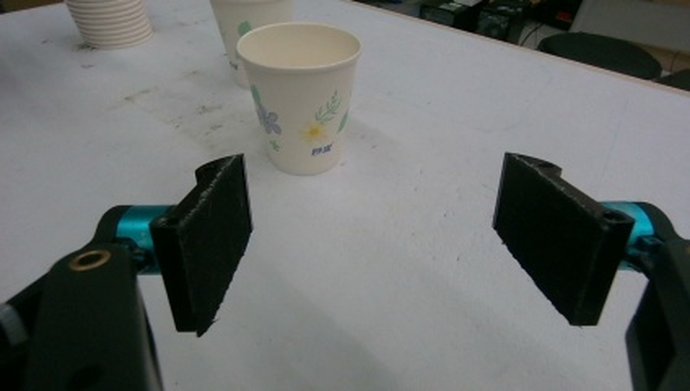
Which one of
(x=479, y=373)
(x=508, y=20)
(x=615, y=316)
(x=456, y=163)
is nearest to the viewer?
(x=479, y=373)

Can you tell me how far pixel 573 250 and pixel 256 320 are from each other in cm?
13.6

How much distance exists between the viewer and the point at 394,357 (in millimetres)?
157

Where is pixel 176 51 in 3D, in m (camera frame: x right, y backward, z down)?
(-0.185, -0.387, -0.158)

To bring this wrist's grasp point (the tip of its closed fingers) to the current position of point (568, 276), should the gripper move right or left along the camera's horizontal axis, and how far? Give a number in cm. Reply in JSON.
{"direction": "right", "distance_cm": 4.4}

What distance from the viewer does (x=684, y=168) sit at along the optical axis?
0.864ft

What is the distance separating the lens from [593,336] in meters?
0.167

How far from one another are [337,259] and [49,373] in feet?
0.506

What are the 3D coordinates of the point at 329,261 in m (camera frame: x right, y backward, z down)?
(-0.008, -0.193, 0.036)

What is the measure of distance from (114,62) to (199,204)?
0.376m

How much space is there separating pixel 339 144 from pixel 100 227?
0.174 m

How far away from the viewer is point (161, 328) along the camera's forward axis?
16.3 centimetres

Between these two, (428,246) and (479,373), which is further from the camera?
(428,246)

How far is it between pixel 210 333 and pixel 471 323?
0.402 feet

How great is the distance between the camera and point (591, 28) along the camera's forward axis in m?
1.501

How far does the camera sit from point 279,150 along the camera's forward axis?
231 mm

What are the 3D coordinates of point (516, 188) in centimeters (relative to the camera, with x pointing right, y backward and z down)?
(5.0, -10.2, -0.2)

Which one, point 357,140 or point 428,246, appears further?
point 357,140

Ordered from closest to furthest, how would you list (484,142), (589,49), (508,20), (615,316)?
(615,316) < (484,142) < (589,49) < (508,20)

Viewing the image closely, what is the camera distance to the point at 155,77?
34.1 cm

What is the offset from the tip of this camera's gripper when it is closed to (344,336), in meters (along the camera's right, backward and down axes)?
(-0.009, -0.051, 0.059)

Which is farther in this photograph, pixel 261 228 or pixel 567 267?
pixel 261 228

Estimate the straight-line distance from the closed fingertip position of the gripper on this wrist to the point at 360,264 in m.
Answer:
0.085

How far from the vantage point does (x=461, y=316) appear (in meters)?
0.172

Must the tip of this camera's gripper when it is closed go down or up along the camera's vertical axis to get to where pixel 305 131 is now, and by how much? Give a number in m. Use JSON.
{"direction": "up", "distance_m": 0.045}

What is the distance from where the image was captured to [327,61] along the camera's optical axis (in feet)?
0.771

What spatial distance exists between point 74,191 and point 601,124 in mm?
408
